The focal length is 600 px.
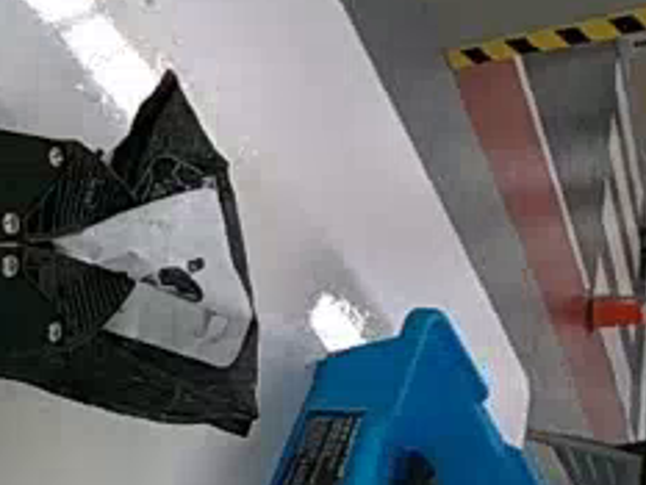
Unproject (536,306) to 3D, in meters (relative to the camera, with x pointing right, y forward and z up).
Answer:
(1.284, 3.625, -0.386)

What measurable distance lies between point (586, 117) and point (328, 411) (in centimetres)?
523.1

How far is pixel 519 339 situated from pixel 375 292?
3.137 metres

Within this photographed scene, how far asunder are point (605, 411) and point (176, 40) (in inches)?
231.08

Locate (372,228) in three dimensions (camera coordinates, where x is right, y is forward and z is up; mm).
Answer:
(35, 432, 10)

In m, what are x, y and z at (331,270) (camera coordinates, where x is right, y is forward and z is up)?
(0.005, 0.385, -0.018)

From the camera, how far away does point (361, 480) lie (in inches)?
11.22

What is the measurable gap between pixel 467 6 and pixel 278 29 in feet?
7.223

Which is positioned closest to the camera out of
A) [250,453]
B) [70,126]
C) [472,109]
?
[70,126]

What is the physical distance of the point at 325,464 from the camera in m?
0.305

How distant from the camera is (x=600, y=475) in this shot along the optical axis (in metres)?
2.167

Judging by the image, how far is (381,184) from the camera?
444 millimetres

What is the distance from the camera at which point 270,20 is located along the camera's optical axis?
343mm

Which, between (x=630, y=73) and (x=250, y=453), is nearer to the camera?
(x=250, y=453)

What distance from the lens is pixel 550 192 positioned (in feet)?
12.809

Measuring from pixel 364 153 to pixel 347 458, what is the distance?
0.701ft

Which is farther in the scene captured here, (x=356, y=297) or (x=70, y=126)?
(x=356, y=297)

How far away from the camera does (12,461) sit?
213 mm

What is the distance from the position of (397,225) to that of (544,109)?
12.356 feet

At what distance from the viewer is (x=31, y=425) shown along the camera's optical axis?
0.219 m

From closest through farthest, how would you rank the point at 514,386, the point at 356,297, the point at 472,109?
the point at 356,297, the point at 514,386, the point at 472,109

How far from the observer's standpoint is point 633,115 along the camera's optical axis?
7.066 metres

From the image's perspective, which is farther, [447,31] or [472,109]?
[472,109]
